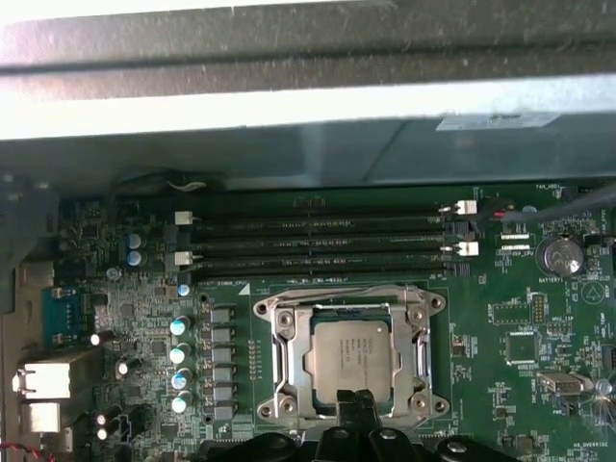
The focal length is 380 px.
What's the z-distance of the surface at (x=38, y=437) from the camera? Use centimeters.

19.1 cm

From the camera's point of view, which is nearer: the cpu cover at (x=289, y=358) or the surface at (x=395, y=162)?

The surface at (x=395, y=162)

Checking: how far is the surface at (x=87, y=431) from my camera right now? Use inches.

8.1 in

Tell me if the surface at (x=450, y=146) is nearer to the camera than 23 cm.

Yes

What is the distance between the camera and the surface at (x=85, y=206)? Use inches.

8.3 in

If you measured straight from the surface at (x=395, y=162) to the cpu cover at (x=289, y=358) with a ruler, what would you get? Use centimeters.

11.5 cm

